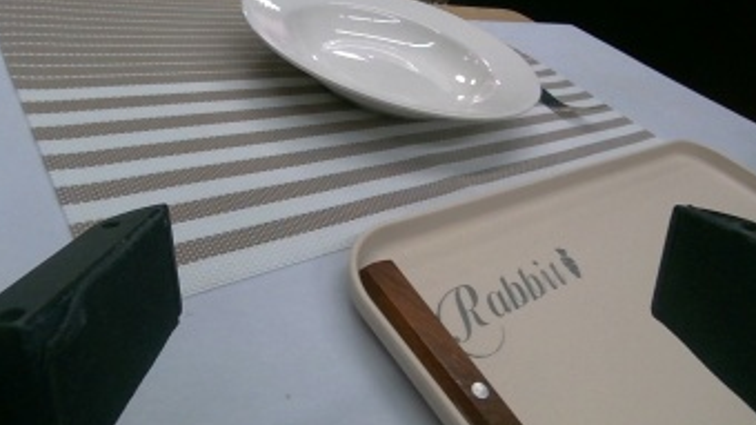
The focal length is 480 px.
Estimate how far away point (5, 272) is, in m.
0.16
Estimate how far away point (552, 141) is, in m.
0.36
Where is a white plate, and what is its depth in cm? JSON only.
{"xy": [394, 52], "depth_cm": 39.0}
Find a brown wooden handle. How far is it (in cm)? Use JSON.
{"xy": [463, 386], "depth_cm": 15.7}
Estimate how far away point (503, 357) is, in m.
0.19
